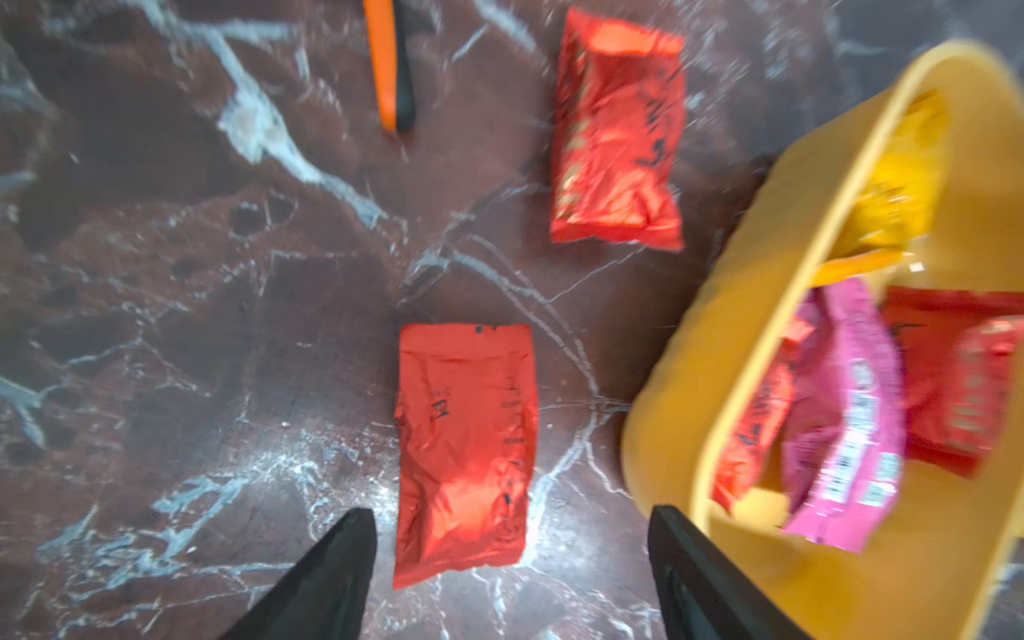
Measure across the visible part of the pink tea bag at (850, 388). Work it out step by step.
Real size ≈ 13.6 cm
Opposite edges: (831, 545), (863, 283)
Size in pixels = √((863 - 831)² + (545 - 283)²) = 264 px
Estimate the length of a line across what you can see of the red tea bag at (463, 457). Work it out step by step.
Real size ≈ 5.1 cm
Opposite edges: (401, 457), (534, 458)
Size in pixels = √((534 - 401)² + (458 - 457)²) = 133 px
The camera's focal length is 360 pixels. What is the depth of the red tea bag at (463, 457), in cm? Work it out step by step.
Depth = focal length × real size / size in pixels = 360 × 5.1 / 133 = 13.8 cm
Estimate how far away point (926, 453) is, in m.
0.176
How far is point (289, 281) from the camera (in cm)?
14.2
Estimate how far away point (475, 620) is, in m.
0.164
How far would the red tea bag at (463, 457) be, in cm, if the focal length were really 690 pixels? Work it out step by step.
Depth = focal length × real size / size in pixels = 690 × 5.1 / 133 = 26.5 cm
